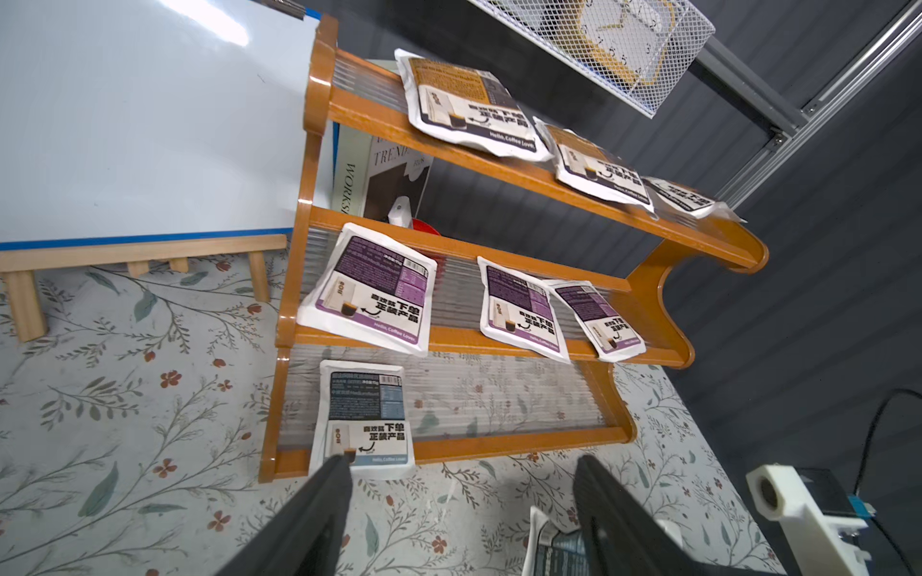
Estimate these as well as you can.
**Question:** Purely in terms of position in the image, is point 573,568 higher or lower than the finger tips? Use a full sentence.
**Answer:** Point 573,568 is lower in the image.

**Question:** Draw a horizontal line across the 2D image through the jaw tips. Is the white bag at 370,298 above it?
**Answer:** Yes.

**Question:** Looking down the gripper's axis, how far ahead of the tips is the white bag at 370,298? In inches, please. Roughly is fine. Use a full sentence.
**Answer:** Projected onto the approach axis, the distance from the fingertips to the white bag at 370,298 comes to 7 inches.

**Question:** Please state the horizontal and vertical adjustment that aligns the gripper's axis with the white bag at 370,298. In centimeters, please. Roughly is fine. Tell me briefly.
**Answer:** Move the gripper 7 centimeters left and 4 centimeters down.

